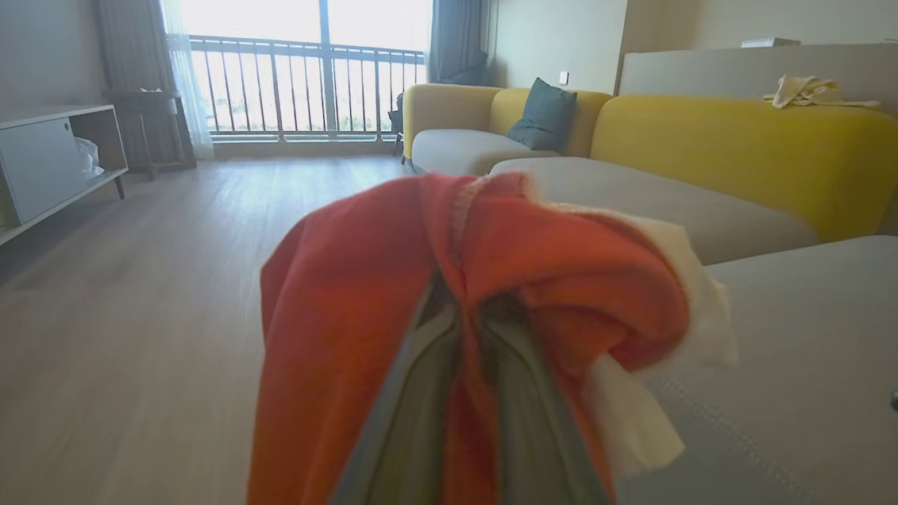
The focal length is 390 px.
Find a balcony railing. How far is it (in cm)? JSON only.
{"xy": [288, 90], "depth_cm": 320.1}
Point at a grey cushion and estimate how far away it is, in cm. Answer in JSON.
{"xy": [736, 230], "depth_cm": 96.7}
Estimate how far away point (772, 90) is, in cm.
144.9
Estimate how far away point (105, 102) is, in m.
2.214
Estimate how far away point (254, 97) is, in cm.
310.5
